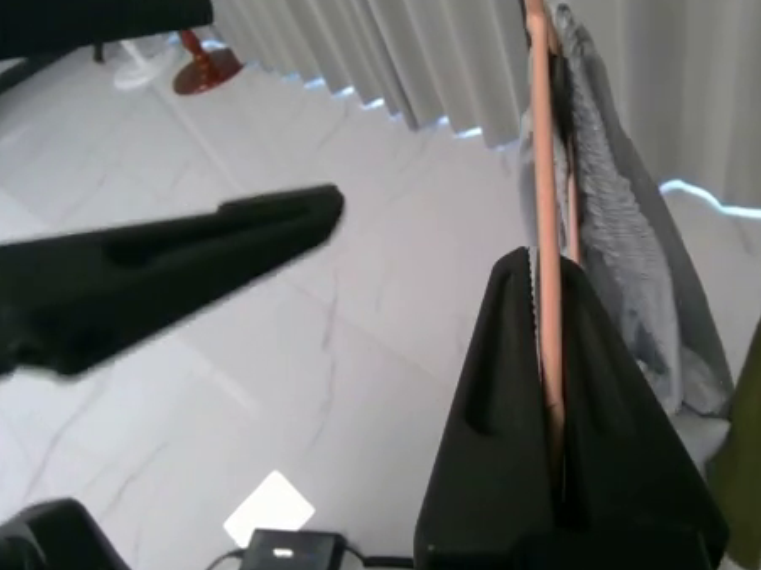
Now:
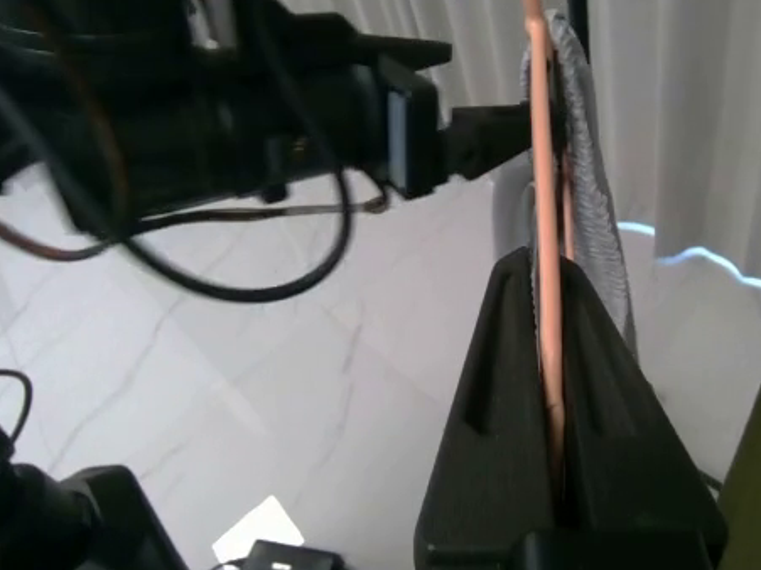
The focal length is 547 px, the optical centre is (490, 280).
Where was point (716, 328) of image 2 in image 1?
[699, 263]
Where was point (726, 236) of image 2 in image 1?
[702, 167]
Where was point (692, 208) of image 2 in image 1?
[666, 141]
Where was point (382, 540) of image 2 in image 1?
[382, 514]
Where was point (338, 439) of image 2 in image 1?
[326, 417]
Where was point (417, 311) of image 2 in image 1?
[393, 277]
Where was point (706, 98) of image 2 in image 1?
[671, 21]
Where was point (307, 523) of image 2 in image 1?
[305, 505]
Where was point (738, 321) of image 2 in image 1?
[721, 253]
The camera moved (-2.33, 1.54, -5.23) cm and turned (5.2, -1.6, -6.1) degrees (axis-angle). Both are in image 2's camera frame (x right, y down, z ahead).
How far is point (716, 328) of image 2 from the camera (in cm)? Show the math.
Match in image 1: (699, 263)
Lens distortion: small
Corrected for the turn = (699, 263) rotated by (-5.2, 1.6, 6.1) degrees = (715, 336)
Shift in y = 336 − 328 = 8 px, too small to triangulate
Depth ≈ 140.7 cm
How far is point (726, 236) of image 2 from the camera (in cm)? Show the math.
Match in image 1: (702, 167)
Lens distortion: small
Corrected for the turn = (702, 167) rotated by (-5.2, 1.6, 6.1) degrees = (725, 241)
Shift in y = 241 − 236 = 5 px, too small to triangulate
Depth ≈ 149.0 cm
